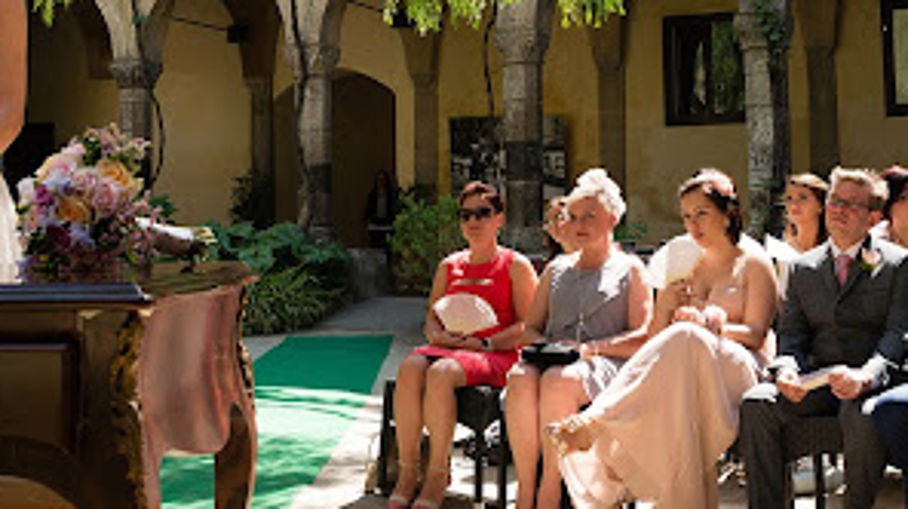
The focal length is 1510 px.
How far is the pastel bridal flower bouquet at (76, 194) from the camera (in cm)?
260.5
